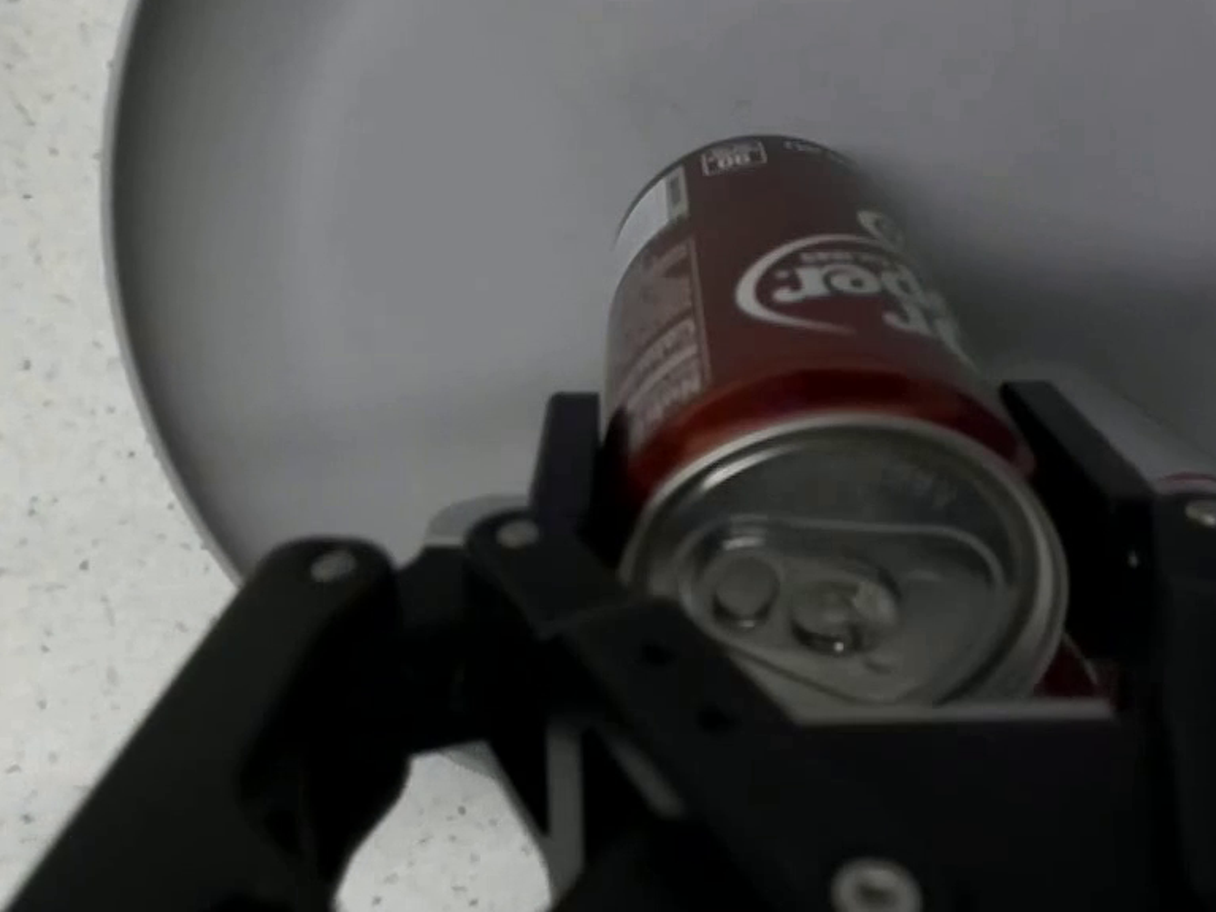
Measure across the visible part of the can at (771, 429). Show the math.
Physical span ≈ 4.7 cm
Edges: (616, 443), (1003, 410)
Span in pixels = √((1003 - 616)² + (443 - 410)²) = 388 px
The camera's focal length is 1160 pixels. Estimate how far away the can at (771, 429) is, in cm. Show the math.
Distance = focal length × physical span / span in pixels = 1160 × 4.7 / 388 = 14.1 cm
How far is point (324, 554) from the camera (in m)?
0.119
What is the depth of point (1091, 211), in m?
0.242
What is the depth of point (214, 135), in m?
0.228
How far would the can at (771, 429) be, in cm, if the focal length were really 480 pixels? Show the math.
Distance = focal length × physical span / span in pixels = 480 × 4.7 / 388 = 5.8 cm
